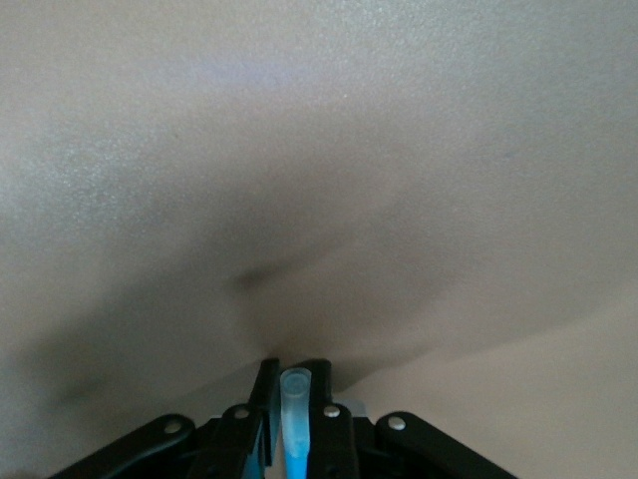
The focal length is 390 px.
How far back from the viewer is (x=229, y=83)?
0.120m

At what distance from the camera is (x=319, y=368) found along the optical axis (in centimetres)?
15.1

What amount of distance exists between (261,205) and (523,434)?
6.29 inches

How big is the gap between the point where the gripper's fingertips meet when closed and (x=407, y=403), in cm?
5.0

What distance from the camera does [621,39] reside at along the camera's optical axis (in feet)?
0.387

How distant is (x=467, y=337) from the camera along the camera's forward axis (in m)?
0.157

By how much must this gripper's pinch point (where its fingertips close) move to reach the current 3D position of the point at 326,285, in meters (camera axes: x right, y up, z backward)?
(0.013, 0.043, 0.017)

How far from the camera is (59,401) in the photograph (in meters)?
0.164

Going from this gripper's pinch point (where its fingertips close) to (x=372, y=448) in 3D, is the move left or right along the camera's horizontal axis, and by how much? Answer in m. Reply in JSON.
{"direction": "right", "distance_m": 0.025}

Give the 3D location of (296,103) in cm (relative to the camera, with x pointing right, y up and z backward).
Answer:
(-0.8, 4.4, -12.2)

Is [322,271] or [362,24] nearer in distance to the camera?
[362,24]

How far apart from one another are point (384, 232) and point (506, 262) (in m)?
0.049

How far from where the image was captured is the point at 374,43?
11.7 centimetres

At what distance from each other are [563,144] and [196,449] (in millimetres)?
150

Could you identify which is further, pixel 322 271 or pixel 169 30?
pixel 322 271

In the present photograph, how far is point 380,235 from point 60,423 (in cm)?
16.2

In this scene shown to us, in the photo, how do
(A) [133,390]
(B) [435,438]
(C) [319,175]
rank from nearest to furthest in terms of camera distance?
(B) [435,438], (C) [319,175], (A) [133,390]

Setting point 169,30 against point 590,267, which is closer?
point 169,30

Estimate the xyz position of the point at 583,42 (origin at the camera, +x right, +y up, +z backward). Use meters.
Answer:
(0.081, 0.061, -0.118)

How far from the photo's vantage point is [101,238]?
0.451ft

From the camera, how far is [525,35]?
11.7cm

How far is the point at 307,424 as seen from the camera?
0.497 ft

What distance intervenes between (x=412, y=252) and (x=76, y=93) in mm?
124

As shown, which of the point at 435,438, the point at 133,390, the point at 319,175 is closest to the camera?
the point at 435,438

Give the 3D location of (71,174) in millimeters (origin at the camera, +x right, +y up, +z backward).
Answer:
(-84, 23, -129)

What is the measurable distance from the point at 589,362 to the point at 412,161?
0.120 m

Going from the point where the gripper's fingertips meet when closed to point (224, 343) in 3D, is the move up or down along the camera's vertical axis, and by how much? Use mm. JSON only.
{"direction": "up", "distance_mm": 18}
